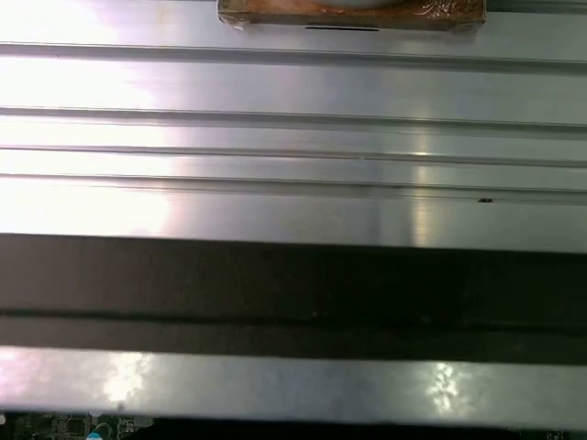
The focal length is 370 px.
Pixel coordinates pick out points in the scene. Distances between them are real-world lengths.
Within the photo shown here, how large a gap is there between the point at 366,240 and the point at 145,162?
143 mm

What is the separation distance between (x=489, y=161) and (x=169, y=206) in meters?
0.20

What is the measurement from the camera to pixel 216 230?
0.23 m

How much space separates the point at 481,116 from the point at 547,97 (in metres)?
0.04

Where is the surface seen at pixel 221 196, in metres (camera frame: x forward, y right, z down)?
(0.223, -0.043, -0.017)

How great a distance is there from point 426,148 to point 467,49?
64mm

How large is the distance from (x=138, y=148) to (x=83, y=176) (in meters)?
0.04

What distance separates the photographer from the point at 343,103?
21.8cm

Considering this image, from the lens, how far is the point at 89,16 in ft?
0.72

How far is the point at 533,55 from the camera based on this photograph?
0.22 meters

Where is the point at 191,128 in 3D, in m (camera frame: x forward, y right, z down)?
(0.221, -0.061, -0.058)

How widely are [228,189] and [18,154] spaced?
0.432ft

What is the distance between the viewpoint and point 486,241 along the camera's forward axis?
0.727 feet

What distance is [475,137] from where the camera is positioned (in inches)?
8.66

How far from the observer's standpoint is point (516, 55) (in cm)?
21.9

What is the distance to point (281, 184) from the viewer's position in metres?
0.22

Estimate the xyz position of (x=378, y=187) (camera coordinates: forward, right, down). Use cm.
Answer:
(22.2, 5.3, -2.2)

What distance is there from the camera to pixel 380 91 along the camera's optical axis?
218mm
